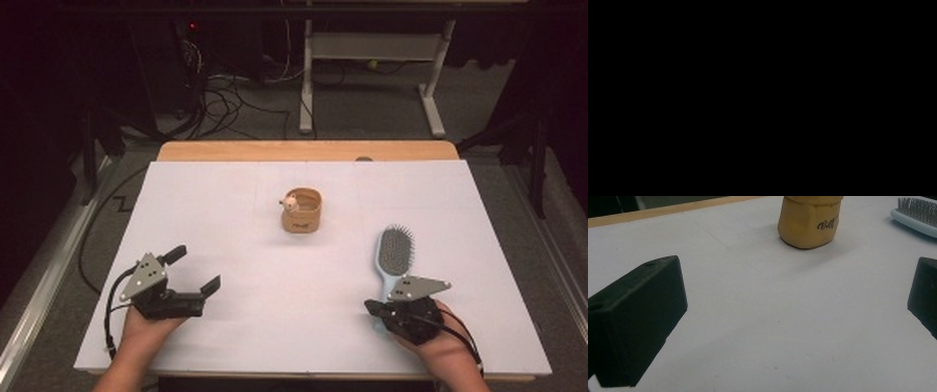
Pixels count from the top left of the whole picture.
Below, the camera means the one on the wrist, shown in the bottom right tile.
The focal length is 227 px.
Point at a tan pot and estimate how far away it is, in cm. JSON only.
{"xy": [810, 215], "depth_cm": 27.2}
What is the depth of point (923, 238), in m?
0.357
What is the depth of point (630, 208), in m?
1.396
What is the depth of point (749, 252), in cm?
28.4
